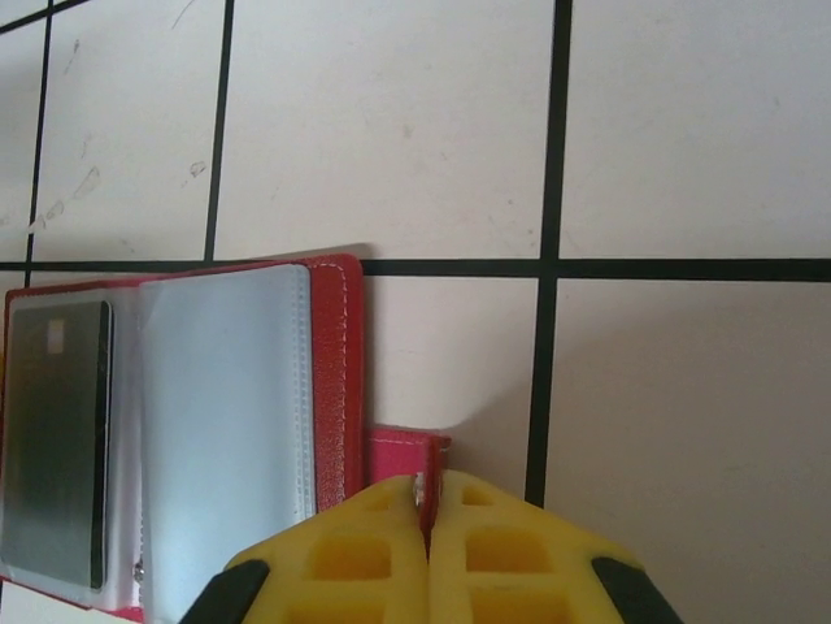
In a left-to-right scan of the image, is the wallet met before or after the midpoint? -> before
Which side, right or left, should the arm veer to deliberately nudge the black credit card located at (59, 364)? -> left
The wallet would fall on which page of a book spread, right or left, if the image is printed as-is? -> left
